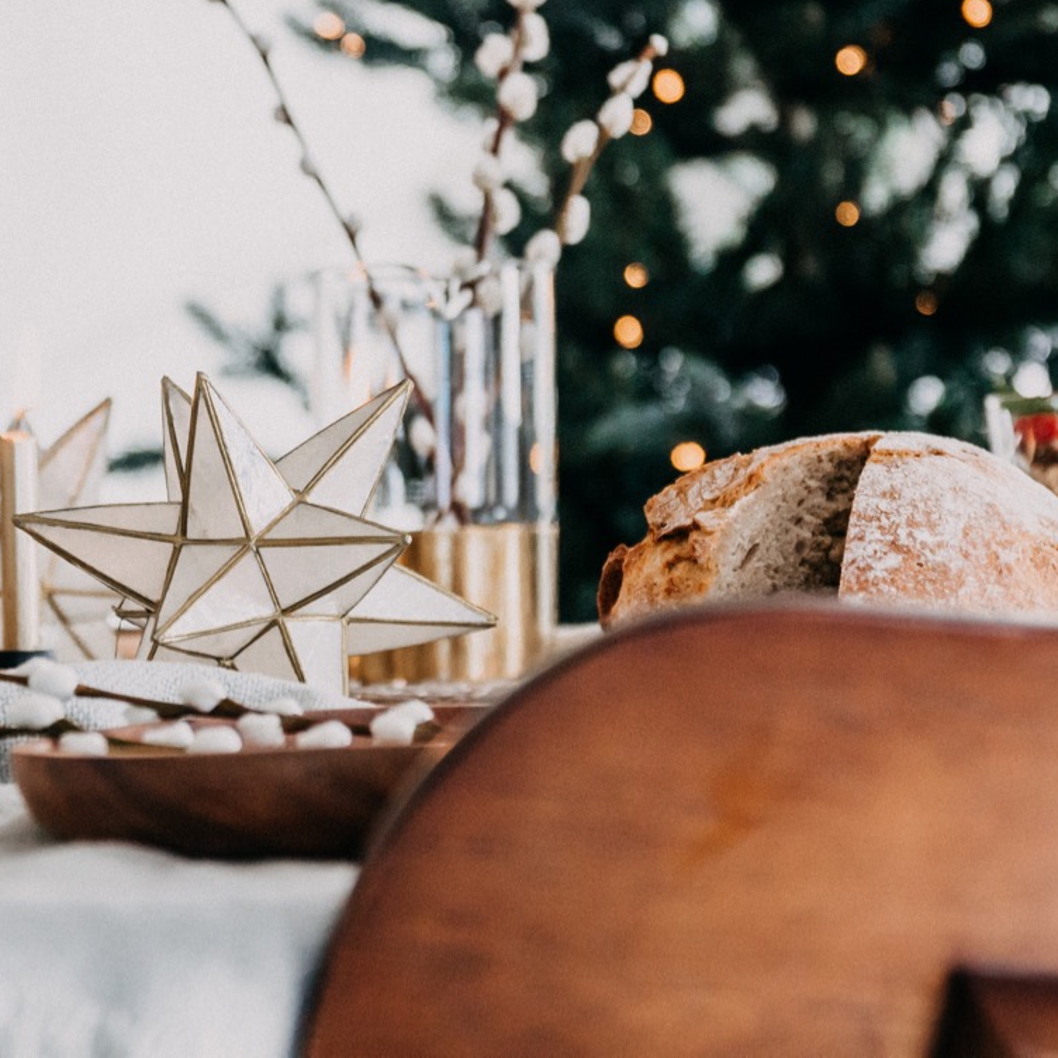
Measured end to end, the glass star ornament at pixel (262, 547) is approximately 21.8 cm.
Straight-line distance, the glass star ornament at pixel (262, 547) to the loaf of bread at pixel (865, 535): 26.7 cm.
